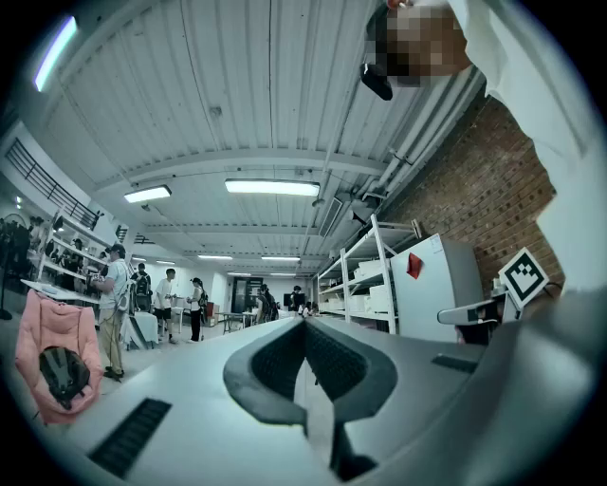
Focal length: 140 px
From where this photo was taken, how far away is the spot at pixel (281,148)?
Answer:
about 1.60 meters
what's the real distance the spot at pixel (218,207) to the spot at pixel (385,209)
Answer:
about 3.15 meters
Depth ordering question: the spot at pixel (298,137) in front of the spot at pixel (302,269) relative to the camera?
Answer:
yes
Tell me which of the spot at pixel (385,209) and the spot at pixel (218,207) sits nearer to the lens.
Answer:
the spot at pixel (385,209)
distance camera the spot at pixel (259,212)
Answer:
about 2.90 meters
In this picture, how far from the camera is the spot at pixel (335,115)?
Answer:
about 1.22 meters
